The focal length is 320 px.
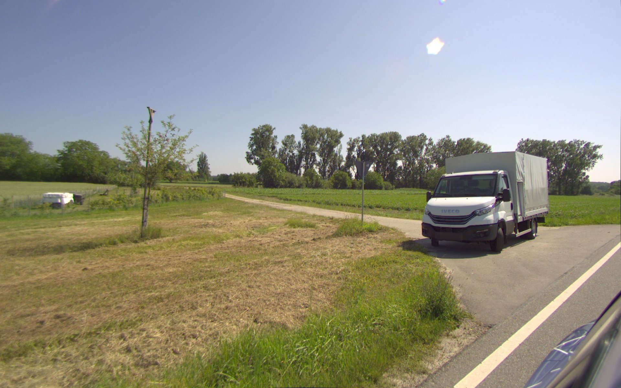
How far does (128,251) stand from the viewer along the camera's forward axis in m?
8.93

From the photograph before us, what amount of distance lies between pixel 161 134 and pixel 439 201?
902 cm

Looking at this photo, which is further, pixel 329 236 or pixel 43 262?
pixel 329 236

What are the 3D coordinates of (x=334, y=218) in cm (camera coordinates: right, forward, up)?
(160, 1803, -150)

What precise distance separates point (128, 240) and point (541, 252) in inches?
469

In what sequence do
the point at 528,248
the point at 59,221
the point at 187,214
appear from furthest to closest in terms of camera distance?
the point at 187,214 > the point at 59,221 > the point at 528,248

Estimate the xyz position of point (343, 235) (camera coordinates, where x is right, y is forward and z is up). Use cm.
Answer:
(134, 1146, -157)

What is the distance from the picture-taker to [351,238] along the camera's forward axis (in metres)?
11.5

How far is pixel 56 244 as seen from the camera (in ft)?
33.8

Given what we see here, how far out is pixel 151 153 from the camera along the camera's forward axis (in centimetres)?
1066

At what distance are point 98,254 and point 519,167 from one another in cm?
1216

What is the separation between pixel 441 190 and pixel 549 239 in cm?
399

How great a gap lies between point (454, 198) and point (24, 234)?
1600 centimetres

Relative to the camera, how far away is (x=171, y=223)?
16594 millimetres

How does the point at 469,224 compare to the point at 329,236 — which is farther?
the point at 329,236

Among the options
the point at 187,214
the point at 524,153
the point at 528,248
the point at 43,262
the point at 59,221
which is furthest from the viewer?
the point at 187,214

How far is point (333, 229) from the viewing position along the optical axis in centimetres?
1288

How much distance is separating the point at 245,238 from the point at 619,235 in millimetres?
13163

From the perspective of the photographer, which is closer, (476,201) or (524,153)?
(476,201)

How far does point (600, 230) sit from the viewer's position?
1319 cm

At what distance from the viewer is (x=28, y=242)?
10944mm

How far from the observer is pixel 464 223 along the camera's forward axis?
8.41m

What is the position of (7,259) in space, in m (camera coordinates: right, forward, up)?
(-7.64, 8.20, -1.69)
